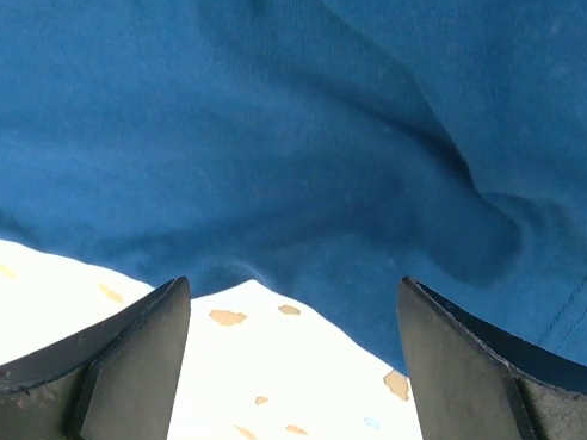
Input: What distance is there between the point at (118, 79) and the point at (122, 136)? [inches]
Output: About 0.9 in, straight-line.
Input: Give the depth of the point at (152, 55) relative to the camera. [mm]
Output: Its depth is about 161 mm.
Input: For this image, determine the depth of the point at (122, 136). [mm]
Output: The camera is 181 mm from the point at (122, 136).
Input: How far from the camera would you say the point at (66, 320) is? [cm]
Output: It's 24.7 cm away.
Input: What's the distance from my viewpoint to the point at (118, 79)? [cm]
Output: Somewhere near 16.9 cm.
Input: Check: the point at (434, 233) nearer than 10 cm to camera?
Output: no
